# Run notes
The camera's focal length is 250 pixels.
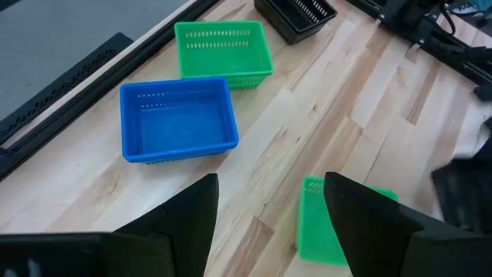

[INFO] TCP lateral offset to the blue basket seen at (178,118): 12.7 cm to the left.
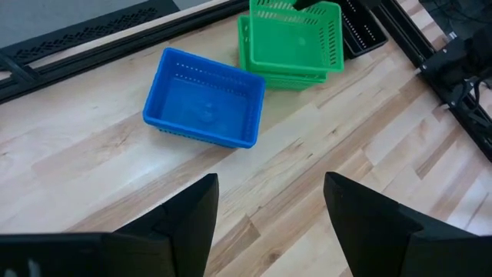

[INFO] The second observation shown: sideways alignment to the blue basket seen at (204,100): 8.4 cm to the left.
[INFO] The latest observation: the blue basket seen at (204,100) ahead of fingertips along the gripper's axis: 31.1 cm.
